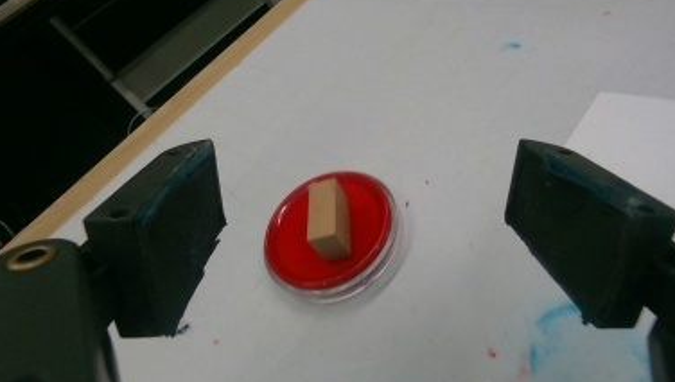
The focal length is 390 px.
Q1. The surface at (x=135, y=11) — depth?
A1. Approx. 147.6 cm.

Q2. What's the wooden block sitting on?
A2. A round red dish

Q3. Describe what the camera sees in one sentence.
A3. A small wooden block rests on a round red dish with a clear rim on a white, paint-smudged table, between two dark gripper jaws.

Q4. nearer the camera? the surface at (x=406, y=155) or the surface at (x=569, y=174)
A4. The surface at (x=569, y=174).

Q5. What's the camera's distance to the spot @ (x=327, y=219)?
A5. Approx. 18.8 cm.

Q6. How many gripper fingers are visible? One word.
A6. Two

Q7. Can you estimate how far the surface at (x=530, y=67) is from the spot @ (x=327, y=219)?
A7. Approx. 17.1 cm.

